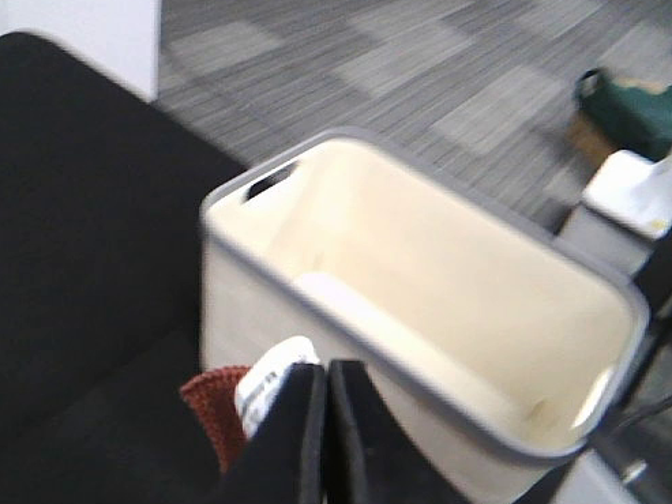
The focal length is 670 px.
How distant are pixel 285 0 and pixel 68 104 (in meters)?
2.511

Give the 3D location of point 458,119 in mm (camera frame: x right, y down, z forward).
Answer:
(507, -550, 2781)

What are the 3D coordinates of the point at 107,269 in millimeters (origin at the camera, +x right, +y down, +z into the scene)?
(-266, 20, 779)

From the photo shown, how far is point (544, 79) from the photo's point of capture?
3.252m

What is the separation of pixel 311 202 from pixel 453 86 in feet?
7.858

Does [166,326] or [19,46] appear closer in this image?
[166,326]

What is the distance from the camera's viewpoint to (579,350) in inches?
26.46

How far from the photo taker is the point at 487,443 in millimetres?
488

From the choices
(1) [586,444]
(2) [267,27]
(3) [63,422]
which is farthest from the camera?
(2) [267,27]

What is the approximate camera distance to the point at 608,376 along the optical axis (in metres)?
0.575

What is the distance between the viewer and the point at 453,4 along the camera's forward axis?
3730mm

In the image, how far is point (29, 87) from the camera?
1.009m

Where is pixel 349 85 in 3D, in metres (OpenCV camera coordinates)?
(0.057, -0.699, 2.796)

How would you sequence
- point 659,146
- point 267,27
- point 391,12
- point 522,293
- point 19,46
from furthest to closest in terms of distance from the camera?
1. point 391,12
2. point 267,27
3. point 659,146
4. point 19,46
5. point 522,293

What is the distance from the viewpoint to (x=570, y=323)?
68.0 cm

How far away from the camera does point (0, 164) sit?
0.872m

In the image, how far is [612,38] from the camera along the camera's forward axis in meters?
3.862

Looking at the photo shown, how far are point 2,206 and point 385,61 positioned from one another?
2.439m

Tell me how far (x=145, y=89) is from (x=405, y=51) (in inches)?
72.94

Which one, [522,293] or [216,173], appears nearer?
[522,293]

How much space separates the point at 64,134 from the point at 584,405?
0.760 metres

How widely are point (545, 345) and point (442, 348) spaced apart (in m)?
0.124

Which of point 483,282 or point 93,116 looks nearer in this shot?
point 483,282
